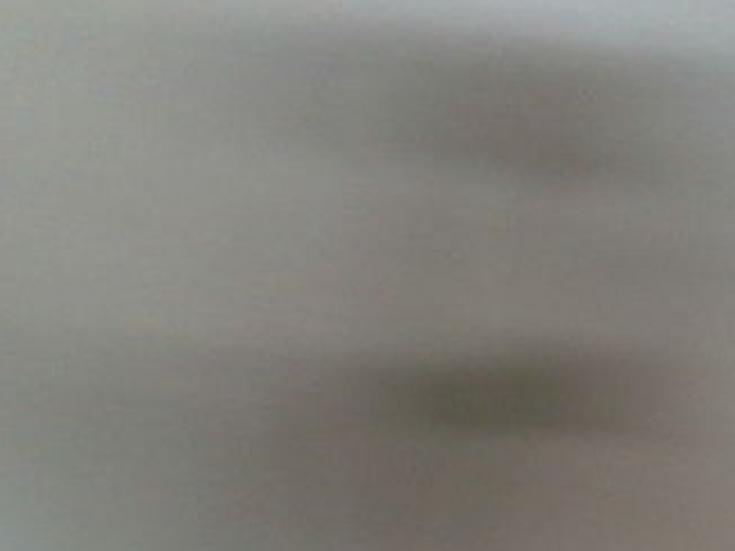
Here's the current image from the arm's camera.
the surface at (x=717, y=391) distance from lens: 28.3 centimetres
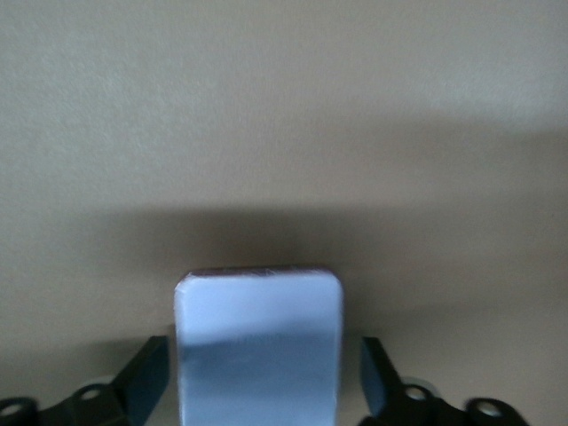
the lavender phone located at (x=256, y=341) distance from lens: 13.8 centimetres
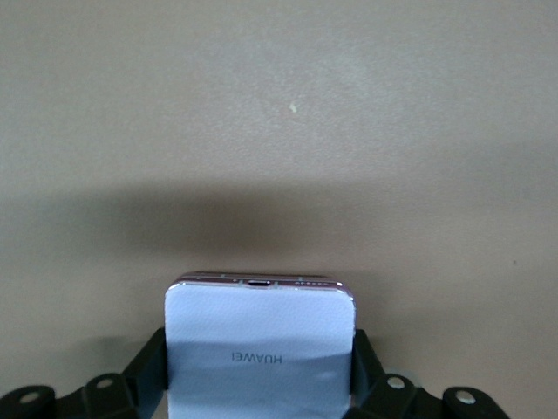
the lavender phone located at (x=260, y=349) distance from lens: 13.0 centimetres
